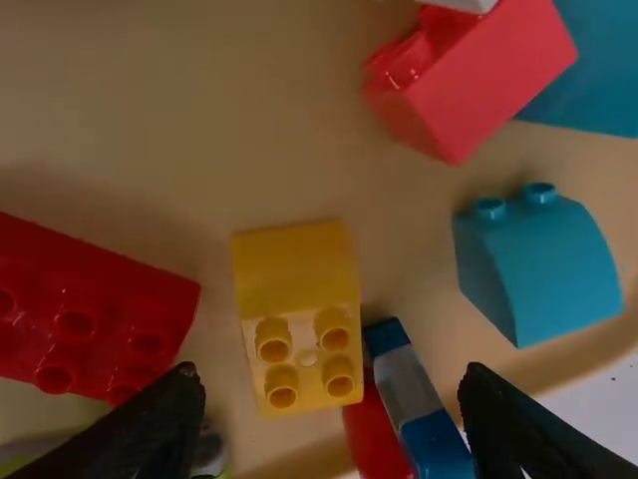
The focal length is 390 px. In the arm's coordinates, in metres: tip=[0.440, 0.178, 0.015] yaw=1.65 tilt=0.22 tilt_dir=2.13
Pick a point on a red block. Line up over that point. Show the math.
Red block: pixel (90, 309)
Going straight down, the gripper lands at: (321, 357)
Offset right in the image ≈ -0.056 m
Offset up in the image ≈ 0.018 m
Image right, in the arm's axes = (cos(yaw), sin(yaw)) = (cos(1.65), sin(1.65)) = (-0.079, 0.997)
Image up, in the arm's axes = (-sin(yaw), cos(yaw)) = (-0.997, -0.079)
Move = offset right × image right + offset up × image up = -0.056 × (-0.079, 0.997) + 0.018 × (-0.997, -0.079) = (-0.014, -0.057) m
Goal = tip + move = (0.440, 0.178) + (-0.014, -0.057) = (0.426, 0.121) m
Distance to move = √((-0.014)² + (-0.057)²) = 0.059 m
Lined up before moving (within 0.02 m)? 0.059 ≥ 0.02, so no
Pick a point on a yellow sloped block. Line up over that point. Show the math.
Yellow sloped block: pixel (298, 313)
Going straight down, the gripper lands at: (321, 357)
Offset right in the image ≈ -0.006 m
Offset up in the image ≈ 0.015 m
Image right, in the arm's axes = (cos(yaw), sin(yaw)) = (cos(1.65), sin(1.65)) = (-0.079, 0.997)
Image up, in the arm's axes = (-sin(yaw), cos(yaw)) = (-0.997, -0.079)
Move = offset right × image right + offset up × image up = -0.006 × (-0.079, 0.997) + 0.015 × (-0.997, -0.079) = (-0.014, -0.007) m
Goal = tip + move = (0.440, 0.178) + (-0.014, -0.007) = (0.426, 0.171) m
Distance to move = √((-0.014)² + (-0.007)²) = 0.016 m
Lined up before moving (within 0.02 m)? 0.016 < 0.02, so yes
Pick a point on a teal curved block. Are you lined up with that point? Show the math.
Teal curved block: pixel (538, 264)
Going straight down, the gripper lands at: (321, 357)
Offset right in the image ≈ 0.059 m
Offset up in the image ≈ 0.023 m
Image right, in the arm's axes = (cos(yaw), sin(yaw)) = (cos(1.65), sin(1.65)) = (-0.079, 0.997)
Image up, in the arm's axes = (-sin(yaw), cos(yaw)) = (-0.997, -0.079)
Move = offset right × image right + offset up × image up = 0.059 × (-0.079, 0.997) + 0.023 × (-0.997, -0.079) = (-0.028, 0.057) m
Goal = tip + move = (0.440, 0.178) + (-0.028, 0.057) = (0.412, 0.235) m
Distance to move = √((-0.028)² + 0.057²) = 0.064 m
Lined up (within 0.02 m)? 0.064 ≥ 0.02, so no
